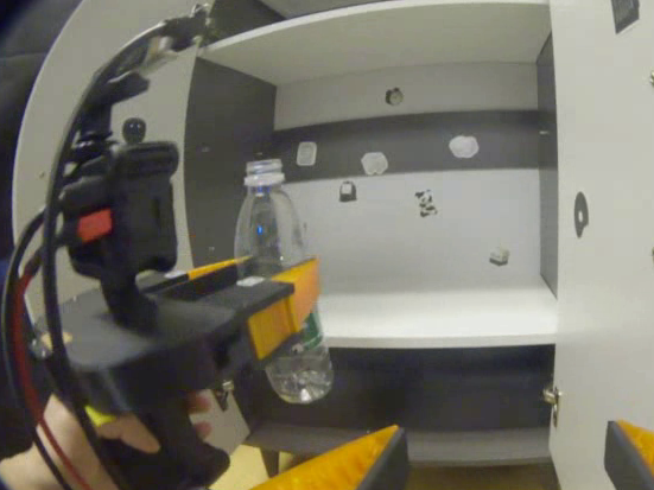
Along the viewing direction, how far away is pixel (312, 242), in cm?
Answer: 74.5 cm
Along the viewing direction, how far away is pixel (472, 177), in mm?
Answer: 626 mm
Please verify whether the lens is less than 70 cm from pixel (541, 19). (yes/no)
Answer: Yes
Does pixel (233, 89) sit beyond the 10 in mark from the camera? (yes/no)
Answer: Yes
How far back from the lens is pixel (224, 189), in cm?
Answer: 60.1 cm
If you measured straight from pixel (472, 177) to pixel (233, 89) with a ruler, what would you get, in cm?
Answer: 46.8 cm
